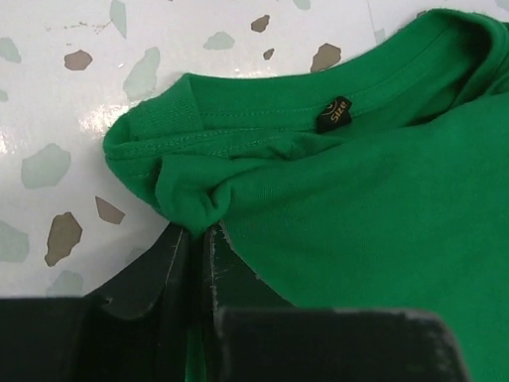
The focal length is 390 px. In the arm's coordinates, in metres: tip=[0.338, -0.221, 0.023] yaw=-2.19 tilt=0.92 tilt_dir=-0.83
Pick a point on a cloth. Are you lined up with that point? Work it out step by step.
Cloth: at (195, 199)
Spot straight below the gripper: (199, 225)
Gap right in the picture ≈ -0.003 m
Gap up in the picture ≈ 0.010 m
Picture right, in the arm's axes = (cos(yaw), sin(yaw)) = (cos(-2.19), sin(-2.19)) = (-0.580, -0.814)
Picture up, in the arm's axes = (-sin(yaw), cos(yaw)) = (0.814, -0.580)
Move = gap right · picture right + gap up · picture up = -0.003 · (-0.580, -0.814) + 0.010 · (0.814, -0.580) = (0.010, -0.003) m
Goal = tip + move = (0.338, -0.221) + (0.010, -0.003) = (0.348, -0.224) m
Distance to move = √(0.010² + (-0.003)²) = 0.010 m
Lined up (within 0.02 m)? 0.010 < 0.02, so yes
